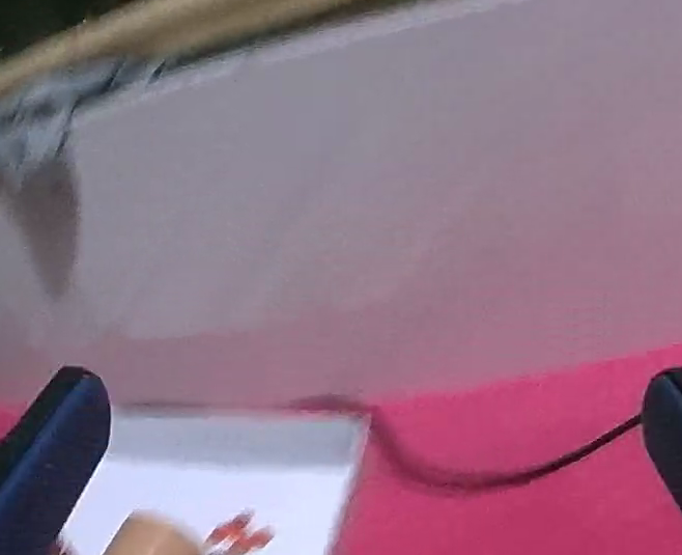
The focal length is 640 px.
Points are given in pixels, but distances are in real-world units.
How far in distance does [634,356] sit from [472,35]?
0.788ft

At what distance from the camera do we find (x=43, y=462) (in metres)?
0.087

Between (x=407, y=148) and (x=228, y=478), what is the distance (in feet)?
0.806

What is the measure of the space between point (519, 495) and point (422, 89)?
23.9 centimetres

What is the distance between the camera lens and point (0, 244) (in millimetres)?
465

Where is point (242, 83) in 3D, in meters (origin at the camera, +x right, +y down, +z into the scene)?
(-0.061, -0.117, 0.374)

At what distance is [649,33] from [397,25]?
14.9cm

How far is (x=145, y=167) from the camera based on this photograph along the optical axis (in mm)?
411

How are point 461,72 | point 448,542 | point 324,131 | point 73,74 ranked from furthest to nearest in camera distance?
point 73,74 > point 324,131 > point 461,72 > point 448,542

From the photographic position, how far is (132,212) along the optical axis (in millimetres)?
428

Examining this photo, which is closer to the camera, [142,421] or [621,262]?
[621,262]

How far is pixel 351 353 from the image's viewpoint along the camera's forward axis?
0.444m

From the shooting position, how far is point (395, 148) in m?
0.375

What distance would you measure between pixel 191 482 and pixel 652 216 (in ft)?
1.148

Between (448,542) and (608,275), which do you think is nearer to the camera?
(448,542)

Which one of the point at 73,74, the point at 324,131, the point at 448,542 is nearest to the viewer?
the point at 448,542

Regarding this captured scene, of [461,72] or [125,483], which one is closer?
[461,72]

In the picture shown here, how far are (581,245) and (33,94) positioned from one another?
390 millimetres

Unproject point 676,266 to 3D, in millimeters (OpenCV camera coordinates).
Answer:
(216, -2, 374)

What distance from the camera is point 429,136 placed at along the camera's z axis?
1.206 ft

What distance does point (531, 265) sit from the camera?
15.42 inches

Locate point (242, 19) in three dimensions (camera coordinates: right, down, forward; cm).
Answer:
(-6.6, -16.6, 38.9)

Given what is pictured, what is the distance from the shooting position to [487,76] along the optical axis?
1.135 ft
